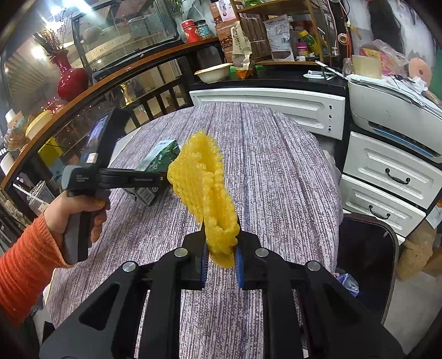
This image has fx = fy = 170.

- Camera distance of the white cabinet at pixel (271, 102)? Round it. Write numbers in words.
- fifty-five centimetres
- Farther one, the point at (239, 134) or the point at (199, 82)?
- the point at (199, 82)
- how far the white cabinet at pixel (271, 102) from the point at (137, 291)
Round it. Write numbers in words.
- sixty-three centimetres
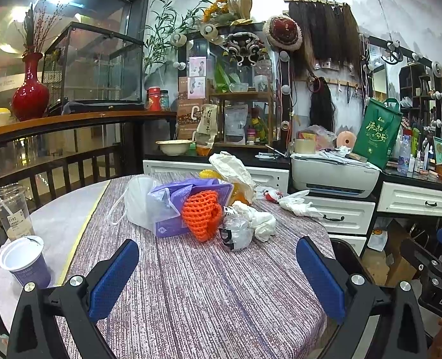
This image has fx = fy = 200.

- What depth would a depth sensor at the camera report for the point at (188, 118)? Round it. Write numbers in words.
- one hundred nineteen centimetres
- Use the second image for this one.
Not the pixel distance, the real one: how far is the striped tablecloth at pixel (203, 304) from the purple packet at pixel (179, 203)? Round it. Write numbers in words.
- sixteen centimetres
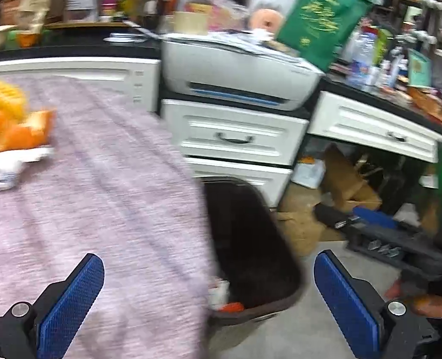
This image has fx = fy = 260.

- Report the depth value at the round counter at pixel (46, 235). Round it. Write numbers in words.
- seventeen centimetres
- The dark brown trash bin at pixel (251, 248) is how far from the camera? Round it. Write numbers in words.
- fifty-five centimetres
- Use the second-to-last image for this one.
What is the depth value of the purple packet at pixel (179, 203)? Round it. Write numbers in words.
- thirty-one centimetres
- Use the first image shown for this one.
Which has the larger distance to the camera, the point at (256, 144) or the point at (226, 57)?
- the point at (226, 57)
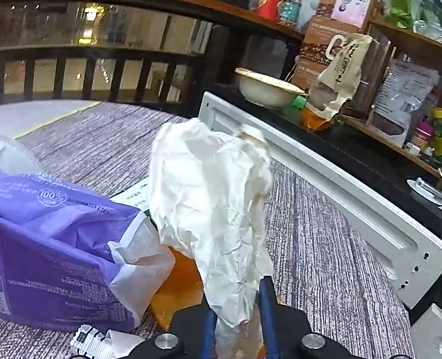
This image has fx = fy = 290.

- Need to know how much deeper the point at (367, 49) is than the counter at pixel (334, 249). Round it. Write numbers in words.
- nineteen centimetres
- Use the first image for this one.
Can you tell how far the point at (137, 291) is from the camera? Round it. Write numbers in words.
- six centimetres
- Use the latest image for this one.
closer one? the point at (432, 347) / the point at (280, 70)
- the point at (432, 347)
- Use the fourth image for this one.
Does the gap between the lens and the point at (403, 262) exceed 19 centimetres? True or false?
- true
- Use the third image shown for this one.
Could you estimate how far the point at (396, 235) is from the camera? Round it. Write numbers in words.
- fifteen centimetres
